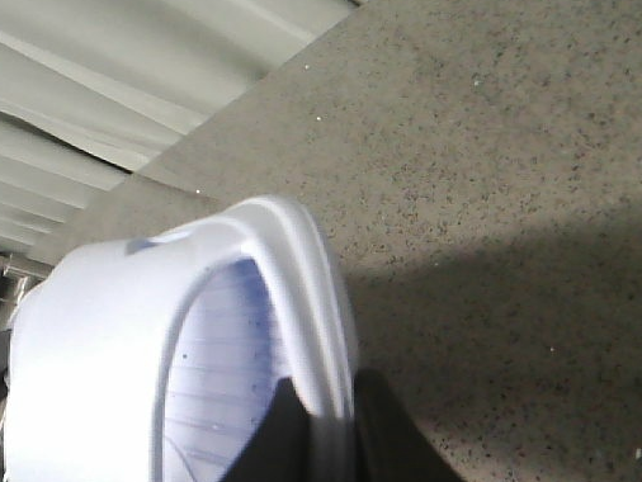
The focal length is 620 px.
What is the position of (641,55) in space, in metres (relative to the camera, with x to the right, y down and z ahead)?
(0.149, -0.086, 0.290)

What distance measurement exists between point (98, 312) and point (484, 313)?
21.8 cm

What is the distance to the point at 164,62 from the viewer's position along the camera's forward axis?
27.31 inches

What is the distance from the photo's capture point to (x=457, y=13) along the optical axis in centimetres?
42.5

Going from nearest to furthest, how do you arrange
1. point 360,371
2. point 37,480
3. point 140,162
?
1. point 360,371
2. point 37,480
3. point 140,162

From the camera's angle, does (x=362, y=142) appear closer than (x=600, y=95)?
No

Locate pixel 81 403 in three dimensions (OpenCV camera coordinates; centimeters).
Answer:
(-5.0, 3.4, 13.1)

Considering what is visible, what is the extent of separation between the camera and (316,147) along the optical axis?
1.716 ft

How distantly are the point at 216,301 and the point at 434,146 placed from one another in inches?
10.38

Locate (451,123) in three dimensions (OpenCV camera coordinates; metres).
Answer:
(0.081, -0.073, 0.388)

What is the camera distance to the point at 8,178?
1140 millimetres

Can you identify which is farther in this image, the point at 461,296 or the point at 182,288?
the point at 461,296

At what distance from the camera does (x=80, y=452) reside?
13.0 cm

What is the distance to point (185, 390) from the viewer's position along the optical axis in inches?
6.53

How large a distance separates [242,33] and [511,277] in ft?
1.460

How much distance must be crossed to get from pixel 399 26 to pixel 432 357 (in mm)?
274

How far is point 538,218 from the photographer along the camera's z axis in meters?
0.305

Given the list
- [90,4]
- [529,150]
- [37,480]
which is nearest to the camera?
[37,480]

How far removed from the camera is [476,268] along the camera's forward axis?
326mm

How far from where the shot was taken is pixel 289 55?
650mm

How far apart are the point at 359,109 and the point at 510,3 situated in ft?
0.465

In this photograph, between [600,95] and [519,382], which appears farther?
[600,95]

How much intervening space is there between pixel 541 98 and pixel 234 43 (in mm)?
412
